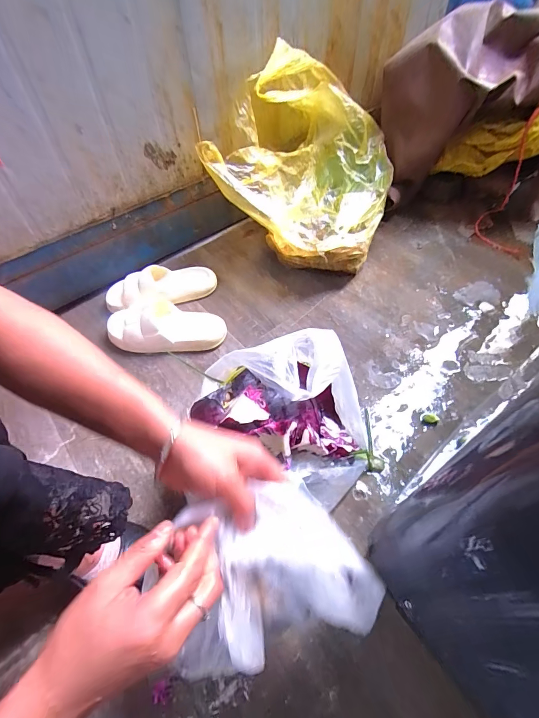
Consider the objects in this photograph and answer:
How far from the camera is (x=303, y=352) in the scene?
603 mm

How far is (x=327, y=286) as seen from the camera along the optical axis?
2.620ft

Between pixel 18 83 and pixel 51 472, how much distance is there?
22.66 inches

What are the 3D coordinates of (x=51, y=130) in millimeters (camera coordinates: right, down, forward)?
(-354, -370, 560)

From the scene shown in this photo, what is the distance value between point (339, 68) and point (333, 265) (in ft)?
1.908

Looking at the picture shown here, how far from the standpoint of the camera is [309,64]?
744 millimetres

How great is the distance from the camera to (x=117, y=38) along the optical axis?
652 mm

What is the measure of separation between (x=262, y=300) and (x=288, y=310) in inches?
2.82

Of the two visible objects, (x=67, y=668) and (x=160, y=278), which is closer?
(x=67, y=668)

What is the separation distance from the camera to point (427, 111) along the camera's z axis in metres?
0.838

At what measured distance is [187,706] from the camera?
405 mm

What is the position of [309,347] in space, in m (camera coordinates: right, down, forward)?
(0.069, -0.020, 0.599)

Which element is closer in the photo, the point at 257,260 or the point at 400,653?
the point at 400,653

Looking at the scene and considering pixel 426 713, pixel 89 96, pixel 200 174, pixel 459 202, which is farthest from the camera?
pixel 459 202

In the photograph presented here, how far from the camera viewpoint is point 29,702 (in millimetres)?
200

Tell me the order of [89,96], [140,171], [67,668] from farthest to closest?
1. [140,171]
2. [89,96]
3. [67,668]

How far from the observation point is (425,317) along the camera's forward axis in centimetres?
73.0

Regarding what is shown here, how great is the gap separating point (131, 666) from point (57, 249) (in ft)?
2.345

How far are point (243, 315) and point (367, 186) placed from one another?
0.446m

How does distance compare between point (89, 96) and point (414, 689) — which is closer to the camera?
point (414, 689)

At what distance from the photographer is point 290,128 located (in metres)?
0.880

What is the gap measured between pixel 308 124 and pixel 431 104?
11.54 inches

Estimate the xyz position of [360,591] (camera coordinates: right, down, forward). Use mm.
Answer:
(80, 205, 306)
